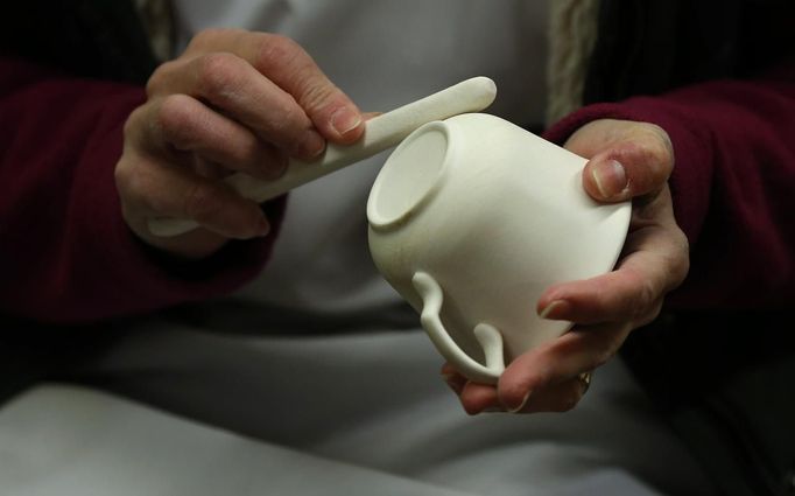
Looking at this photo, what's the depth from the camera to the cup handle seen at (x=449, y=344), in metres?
0.410 m

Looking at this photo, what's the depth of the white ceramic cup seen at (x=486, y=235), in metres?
0.418 m

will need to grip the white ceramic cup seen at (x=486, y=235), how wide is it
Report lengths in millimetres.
82 mm

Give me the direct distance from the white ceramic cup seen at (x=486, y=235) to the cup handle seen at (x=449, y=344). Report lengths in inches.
1.5 in

